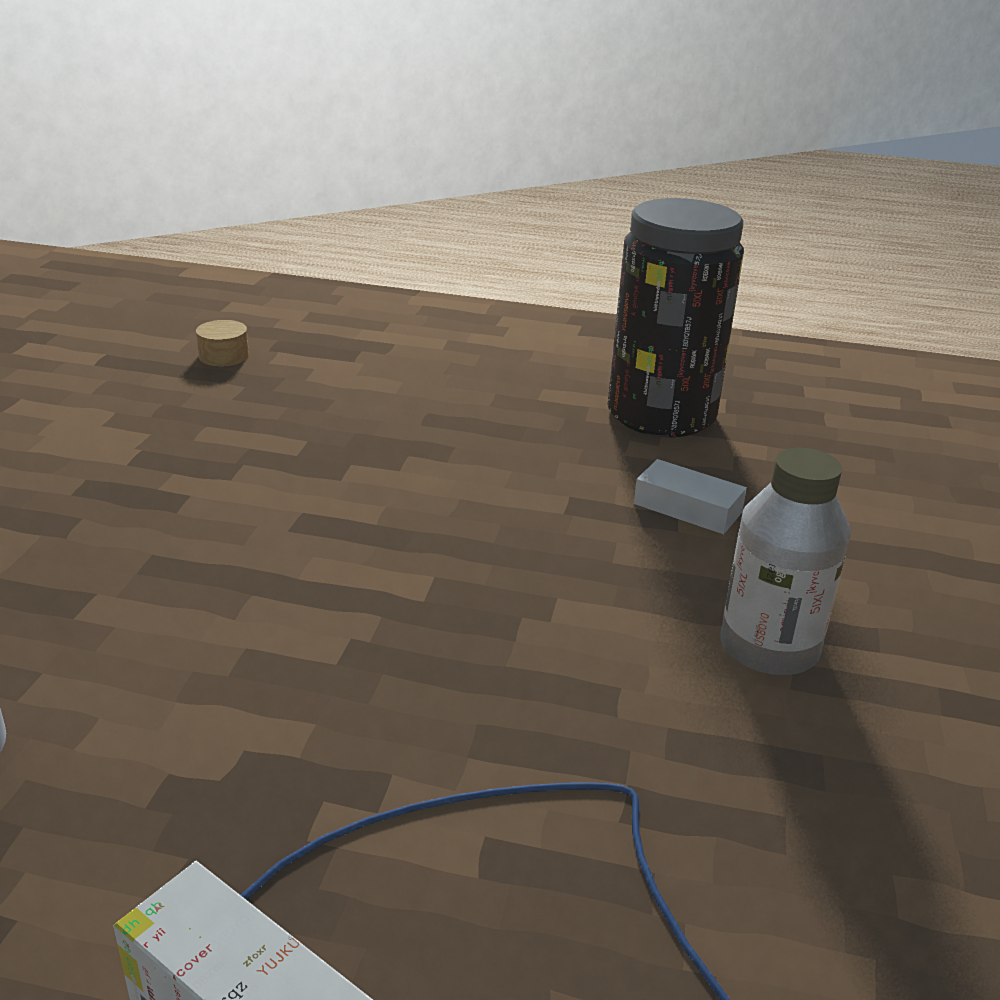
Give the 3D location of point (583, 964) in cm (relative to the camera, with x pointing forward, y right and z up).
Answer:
(39.9, 3.0, -16.9)

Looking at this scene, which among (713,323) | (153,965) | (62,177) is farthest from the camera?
(62,177)

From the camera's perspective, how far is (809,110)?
4594mm

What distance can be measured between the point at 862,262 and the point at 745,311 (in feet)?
2.127

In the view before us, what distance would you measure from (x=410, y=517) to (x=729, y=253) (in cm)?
25.9

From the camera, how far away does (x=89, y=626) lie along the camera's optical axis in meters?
0.552

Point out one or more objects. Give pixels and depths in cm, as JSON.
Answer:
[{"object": "jar", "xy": [675, 315], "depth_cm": 69.5}, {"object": "block", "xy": [690, 496], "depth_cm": 64.8}]

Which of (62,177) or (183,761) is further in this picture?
(62,177)

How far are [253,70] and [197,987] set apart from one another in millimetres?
3446

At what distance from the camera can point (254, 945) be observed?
0.323 m

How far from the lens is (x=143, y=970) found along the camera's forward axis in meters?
0.327

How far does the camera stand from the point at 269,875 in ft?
1.391

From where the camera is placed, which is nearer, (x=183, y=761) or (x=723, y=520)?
(x=183, y=761)

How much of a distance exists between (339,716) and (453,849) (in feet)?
0.304

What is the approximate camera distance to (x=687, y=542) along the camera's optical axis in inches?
25.11

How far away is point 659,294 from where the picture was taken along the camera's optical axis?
69.1cm

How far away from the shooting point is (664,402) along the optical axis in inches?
28.61

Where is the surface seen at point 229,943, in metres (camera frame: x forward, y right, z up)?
(0.323, -0.080, -0.130)
